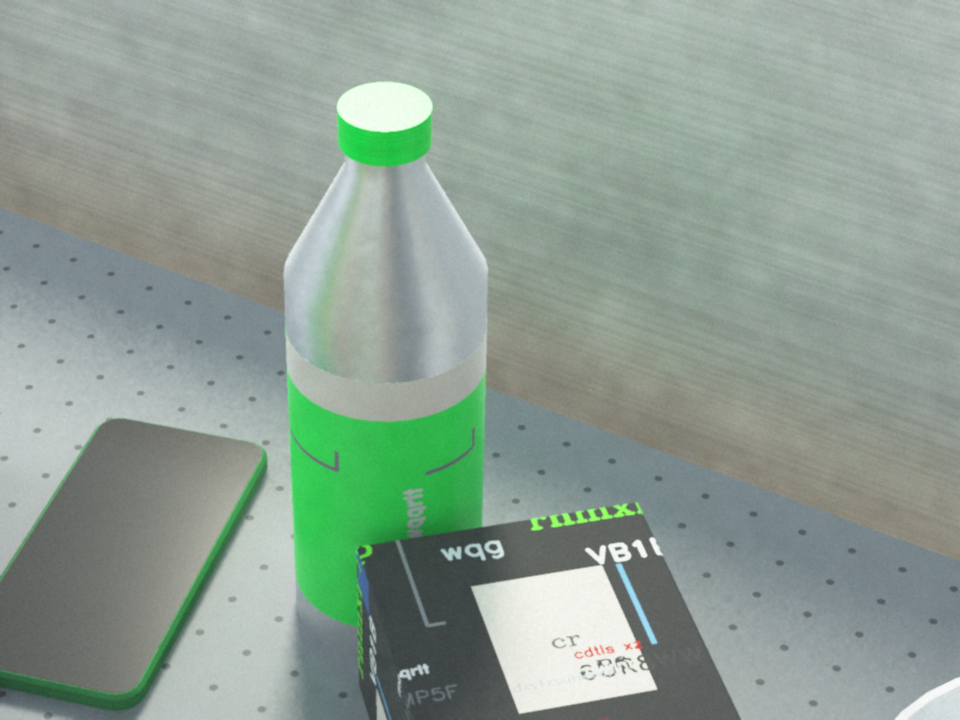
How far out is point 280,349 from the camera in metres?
1.02

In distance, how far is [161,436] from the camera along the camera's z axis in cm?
95.7

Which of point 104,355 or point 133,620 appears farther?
point 104,355

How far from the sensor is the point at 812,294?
0.97 m

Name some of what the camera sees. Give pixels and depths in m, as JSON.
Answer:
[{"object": "bottle", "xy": [381, 358], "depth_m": 0.789}]

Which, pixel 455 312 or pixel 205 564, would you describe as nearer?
pixel 455 312

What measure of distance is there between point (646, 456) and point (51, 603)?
24.2 cm

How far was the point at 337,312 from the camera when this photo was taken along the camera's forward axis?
784 mm

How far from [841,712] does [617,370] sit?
0.24 meters

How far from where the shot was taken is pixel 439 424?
0.81 meters

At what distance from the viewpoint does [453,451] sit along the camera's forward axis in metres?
0.82

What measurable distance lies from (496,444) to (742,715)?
0.17 m

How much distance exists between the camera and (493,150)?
1022mm

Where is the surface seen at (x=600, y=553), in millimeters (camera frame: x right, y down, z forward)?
(41, 65, 818)

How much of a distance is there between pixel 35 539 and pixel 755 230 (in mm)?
308

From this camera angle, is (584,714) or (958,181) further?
(958,181)

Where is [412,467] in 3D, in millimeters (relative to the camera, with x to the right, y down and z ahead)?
(-23, 36, 818)

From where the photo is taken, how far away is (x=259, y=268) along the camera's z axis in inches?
44.64
